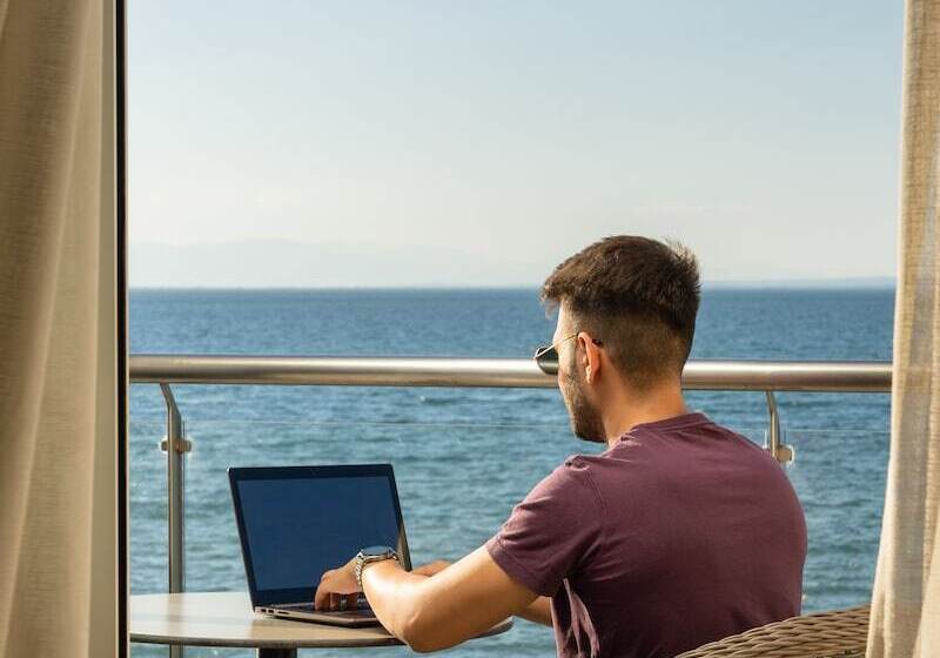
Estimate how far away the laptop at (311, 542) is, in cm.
358.2
